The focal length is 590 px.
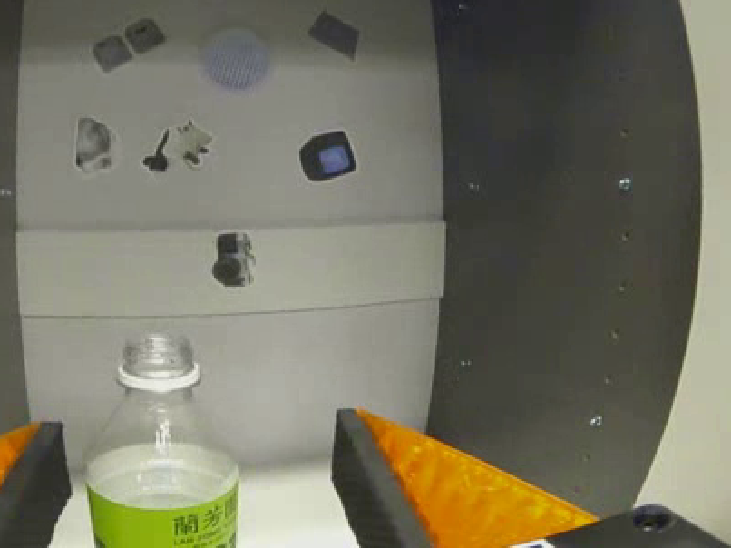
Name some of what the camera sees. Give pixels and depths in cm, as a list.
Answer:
- bottle (162,508): 19.2 cm

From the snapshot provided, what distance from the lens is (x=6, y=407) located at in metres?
0.328

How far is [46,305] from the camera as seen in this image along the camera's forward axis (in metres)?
0.384

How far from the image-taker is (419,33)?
0.476 meters

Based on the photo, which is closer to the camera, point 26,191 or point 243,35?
point 26,191

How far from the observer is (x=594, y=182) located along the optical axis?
0.340 meters

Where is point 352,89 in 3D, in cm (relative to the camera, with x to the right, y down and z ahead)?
(-0.6, -17.0, 45.7)

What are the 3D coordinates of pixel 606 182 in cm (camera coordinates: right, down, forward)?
(15.0, -5.4, 33.0)

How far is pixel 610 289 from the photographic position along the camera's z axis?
1.099 feet

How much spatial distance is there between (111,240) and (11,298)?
0.293ft

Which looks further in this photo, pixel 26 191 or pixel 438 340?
pixel 438 340

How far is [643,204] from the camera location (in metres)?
0.305

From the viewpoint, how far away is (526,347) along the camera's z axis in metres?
0.413

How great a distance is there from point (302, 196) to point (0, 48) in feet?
0.852

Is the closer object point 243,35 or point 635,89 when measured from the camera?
point 635,89

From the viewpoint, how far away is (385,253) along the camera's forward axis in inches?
18.99

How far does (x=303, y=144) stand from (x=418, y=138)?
0.104 meters

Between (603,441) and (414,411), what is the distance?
8.87 inches
